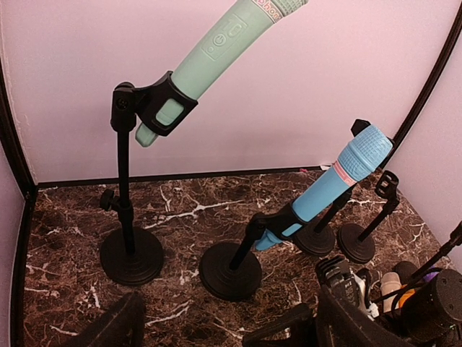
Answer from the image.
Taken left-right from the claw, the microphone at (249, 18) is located 1.5 centimeters right.
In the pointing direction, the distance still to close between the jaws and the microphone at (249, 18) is 12.8 centimeters.
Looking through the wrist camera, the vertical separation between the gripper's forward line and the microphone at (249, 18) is 12.8 centimeters up.
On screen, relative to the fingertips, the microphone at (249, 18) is higher.
